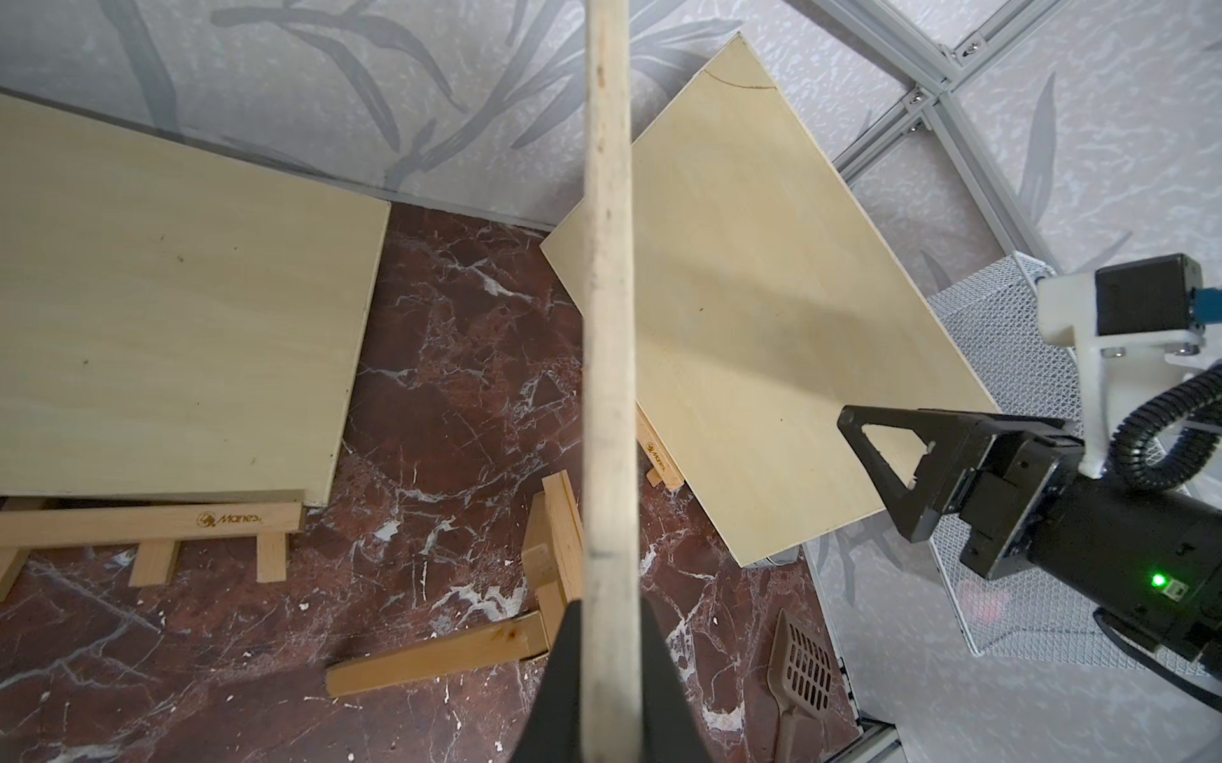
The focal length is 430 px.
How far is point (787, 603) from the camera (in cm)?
59.7
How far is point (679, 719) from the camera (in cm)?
6.3
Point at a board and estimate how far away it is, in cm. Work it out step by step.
Position in the image: (188, 268)
Edge pixels: (183, 499), (194, 148)
Apparent span = sqrt((194 - 183)**2 + (499 - 148)**2) = 351 px
Real span ~ 30.5 cm
Depth = focal length * real span / apparent span = 430 * 30.5 / 351 = 37.4 cm
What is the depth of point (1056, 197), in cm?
47.7
